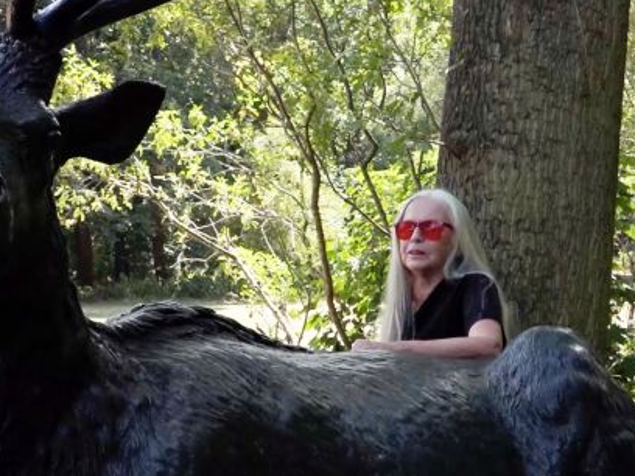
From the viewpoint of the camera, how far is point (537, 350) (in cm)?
274

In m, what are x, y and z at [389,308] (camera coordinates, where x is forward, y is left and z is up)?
(3.56, -0.23, -0.23)

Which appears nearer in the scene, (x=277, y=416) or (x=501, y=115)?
(x=277, y=416)

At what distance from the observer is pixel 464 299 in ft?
11.1

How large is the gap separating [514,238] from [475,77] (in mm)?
716

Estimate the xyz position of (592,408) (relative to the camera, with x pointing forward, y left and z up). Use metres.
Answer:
(2.67, -0.66, -0.41)

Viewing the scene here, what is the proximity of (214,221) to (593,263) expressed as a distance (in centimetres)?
366

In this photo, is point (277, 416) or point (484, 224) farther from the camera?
point (484, 224)

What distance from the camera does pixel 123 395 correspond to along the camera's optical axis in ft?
7.38

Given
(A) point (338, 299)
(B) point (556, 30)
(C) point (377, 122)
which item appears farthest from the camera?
(A) point (338, 299)

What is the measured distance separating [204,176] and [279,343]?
5.56 metres

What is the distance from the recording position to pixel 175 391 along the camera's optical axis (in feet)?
7.59

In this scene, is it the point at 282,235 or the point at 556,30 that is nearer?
the point at 556,30

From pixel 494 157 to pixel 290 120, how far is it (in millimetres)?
1634

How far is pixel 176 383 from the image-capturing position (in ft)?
7.67

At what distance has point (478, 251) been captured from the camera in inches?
142

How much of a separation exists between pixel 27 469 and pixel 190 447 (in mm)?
326

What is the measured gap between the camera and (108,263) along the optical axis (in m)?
33.3

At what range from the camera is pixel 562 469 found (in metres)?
2.65

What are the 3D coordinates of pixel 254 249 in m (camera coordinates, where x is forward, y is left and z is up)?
(8.84, 0.51, -0.09)

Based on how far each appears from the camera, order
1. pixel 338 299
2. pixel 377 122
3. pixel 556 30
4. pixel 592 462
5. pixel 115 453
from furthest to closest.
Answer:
pixel 338 299, pixel 377 122, pixel 556 30, pixel 592 462, pixel 115 453

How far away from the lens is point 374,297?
22.3ft

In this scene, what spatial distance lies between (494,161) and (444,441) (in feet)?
7.62
